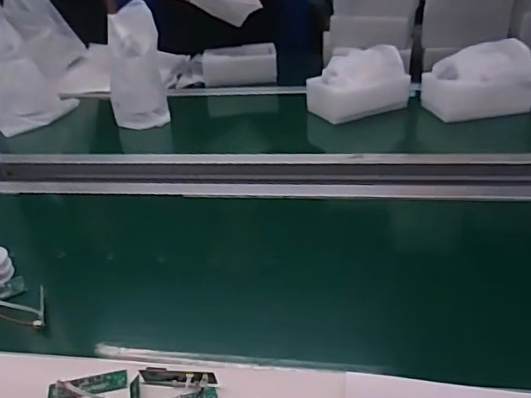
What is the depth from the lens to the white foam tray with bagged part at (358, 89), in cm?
119.7
